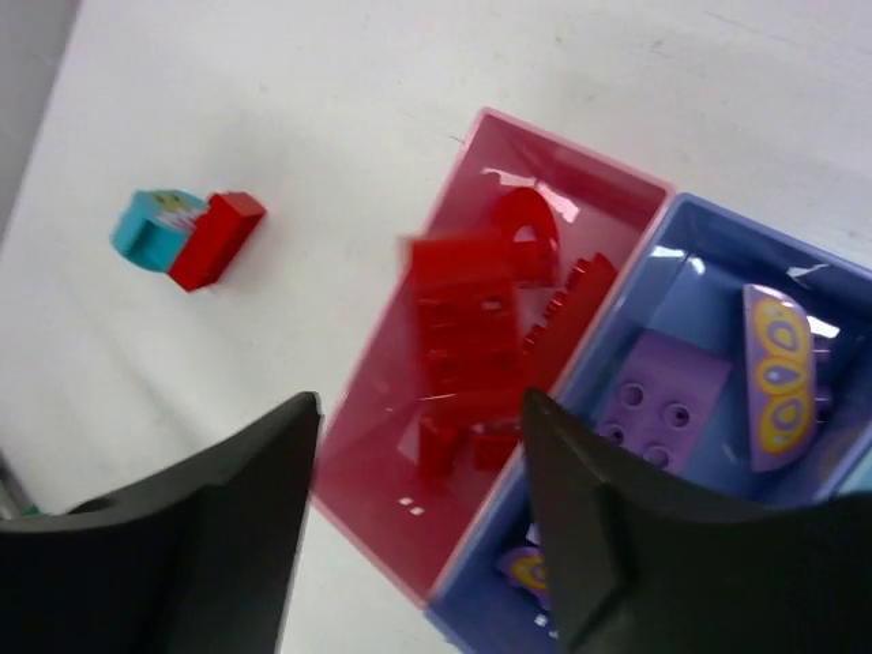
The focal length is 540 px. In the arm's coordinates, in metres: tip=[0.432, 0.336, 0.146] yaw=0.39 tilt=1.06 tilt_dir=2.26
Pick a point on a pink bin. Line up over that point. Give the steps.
Pink bin: pixel (406, 521)
Spot straight below the gripper: (502, 396)
Gap right in the picture: about -0.049 m
Gap up in the picture: about -0.052 m
Picture right, in the arm's axes = (cos(yaw), sin(yaw)) = (cos(0.39), sin(0.39)) = (0.925, 0.380)
Picture up, in the arm's axes = (-sin(yaw), cos(yaw)) = (-0.380, 0.925)
Move = gap right * picture right + gap up * picture up = -0.049 * (0.925, 0.380) + (-0.052) * (-0.380, 0.925) = (-0.026, -0.067) m
Goal = tip + move = (0.432, 0.336) + (-0.026, -0.067) = (0.406, 0.269) m
Length of the move = sqrt((-0.026)^2 + (-0.067)^2) = 0.072 m
Lined up to begin with (within 0.02 m)? 0.072 >= 0.02, so no
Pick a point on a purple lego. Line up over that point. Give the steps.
Purple lego: pixel (671, 380)
Spot straight below the gripper: (502, 396)
Gap right in the picture: about 0.059 m
Gap up in the picture: about 0.005 m
Picture right, in the arm's axes = (cos(yaw), sin(yaw)) = (cos(0.39), sin(0.39)) = (0.925, 0.380)
Picture up, in the arm's axes = (-sin(yaw), cos(yaw)) = (-0.380, 0.925)
Move = gap right * picture right + gap up * picture up = 0.059 * (0.925, 0.380) + 0.005 * (-0.380, 0.925) = (0.053, 0.027) m
Goal = tip + move = (0.432, 0.336) + (0.053, 0.027) = (0.485, 0.363) m
Length of the move = sqrt(0.053^2 + 0.027^2) = 0.059 m
Lined up to begin with (within 0.02 m)? 0.059 >= 0.02, so no
